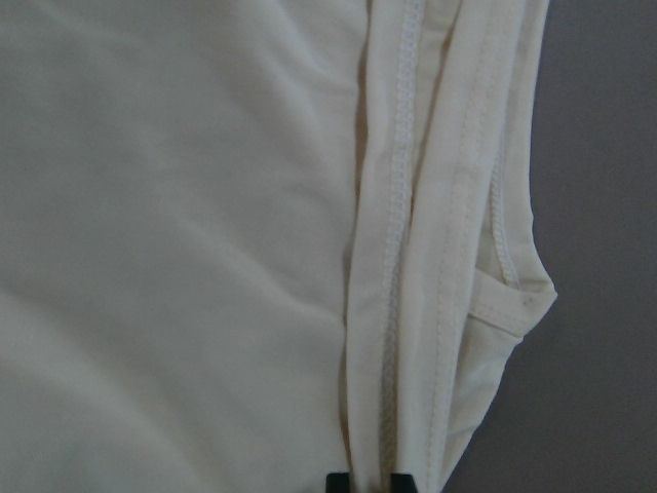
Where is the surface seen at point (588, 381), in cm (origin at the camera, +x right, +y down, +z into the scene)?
(10.4, 5.5, 19.0)

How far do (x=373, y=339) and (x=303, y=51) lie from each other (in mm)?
100

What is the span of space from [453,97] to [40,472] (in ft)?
0.601

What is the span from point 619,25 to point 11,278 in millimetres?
247

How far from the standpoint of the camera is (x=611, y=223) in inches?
7.62

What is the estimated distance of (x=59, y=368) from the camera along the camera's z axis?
0.484 ft

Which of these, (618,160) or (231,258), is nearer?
(231,258)

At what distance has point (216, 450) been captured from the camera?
0.152 m

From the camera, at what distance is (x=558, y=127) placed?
0.620 ft

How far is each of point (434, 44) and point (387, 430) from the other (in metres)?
0.136

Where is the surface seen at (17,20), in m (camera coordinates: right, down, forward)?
(-0.096, -0.069, 0.145)

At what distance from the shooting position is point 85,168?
150mm

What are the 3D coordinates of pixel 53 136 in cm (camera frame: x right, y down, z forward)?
(-8.6, -3.4, 14.8)

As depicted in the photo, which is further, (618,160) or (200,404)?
(618,160)

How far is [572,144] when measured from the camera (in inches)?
7.49

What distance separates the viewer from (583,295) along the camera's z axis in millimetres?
190

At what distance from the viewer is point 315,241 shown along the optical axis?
163 millimetres

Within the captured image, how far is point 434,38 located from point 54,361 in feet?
0.551

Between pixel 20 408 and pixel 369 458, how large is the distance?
10.9 cm

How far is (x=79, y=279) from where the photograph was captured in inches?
5.92
